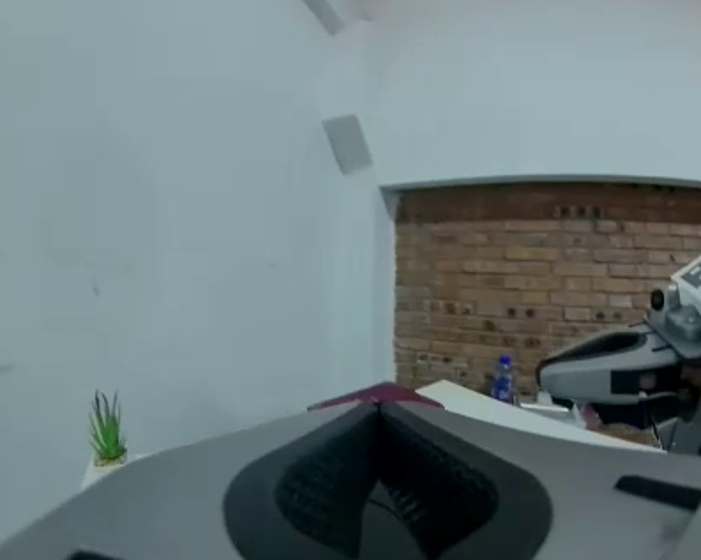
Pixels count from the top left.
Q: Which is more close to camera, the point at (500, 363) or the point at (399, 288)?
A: the point at (500, 363)
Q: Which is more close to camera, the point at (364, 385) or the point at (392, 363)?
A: the point at (364, 385)
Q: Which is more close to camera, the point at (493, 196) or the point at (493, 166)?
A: the point at (493, 166)
